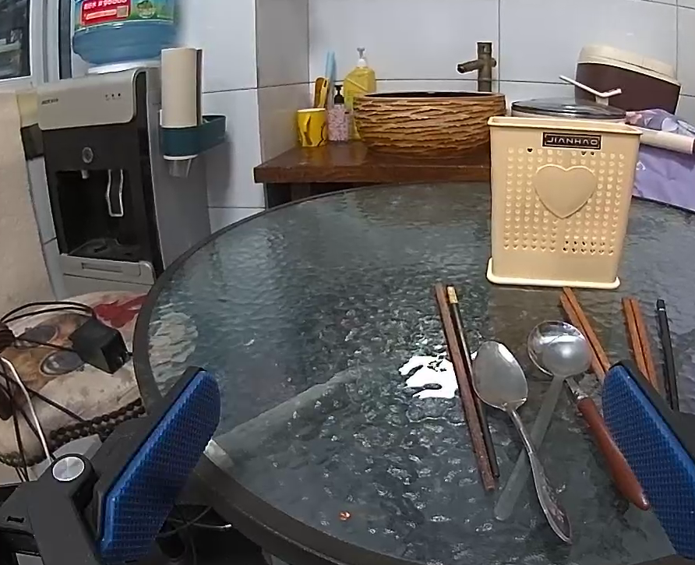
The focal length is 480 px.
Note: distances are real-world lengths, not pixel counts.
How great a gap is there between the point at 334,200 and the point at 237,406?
51.1 centimetres

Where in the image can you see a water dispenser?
(102, 172)

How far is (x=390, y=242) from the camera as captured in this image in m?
0.581

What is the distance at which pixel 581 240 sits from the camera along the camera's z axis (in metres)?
0.408

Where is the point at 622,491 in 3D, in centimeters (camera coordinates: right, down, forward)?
(14.0, 11.6, 20.7)

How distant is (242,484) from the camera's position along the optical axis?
246mm

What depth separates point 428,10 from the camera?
49.37 inches

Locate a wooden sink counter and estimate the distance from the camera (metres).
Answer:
(373, 157), 1.095 metres

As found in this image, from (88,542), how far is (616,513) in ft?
0.773

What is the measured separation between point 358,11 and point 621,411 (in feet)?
4.847

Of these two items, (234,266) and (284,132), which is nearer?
(234,266)

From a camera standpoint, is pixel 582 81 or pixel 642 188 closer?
pixel 642 188

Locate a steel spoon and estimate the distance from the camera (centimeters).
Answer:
[501, 380], 29.2 centimeters

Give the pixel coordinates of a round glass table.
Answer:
[304, 282]

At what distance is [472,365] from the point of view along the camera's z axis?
1.025ft

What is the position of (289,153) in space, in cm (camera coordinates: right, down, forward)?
(-15.9, -33.8, 123.8)

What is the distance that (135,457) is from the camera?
0.083 meters

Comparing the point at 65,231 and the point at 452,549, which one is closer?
the point at 452,549

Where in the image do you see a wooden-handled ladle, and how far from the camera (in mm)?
(559,349), 307 mm

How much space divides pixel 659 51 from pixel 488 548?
5.060 ft

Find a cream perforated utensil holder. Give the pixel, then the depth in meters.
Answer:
(562, 201), 0.396 meters

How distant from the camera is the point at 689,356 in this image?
303 millimetres

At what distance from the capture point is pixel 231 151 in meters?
1.149
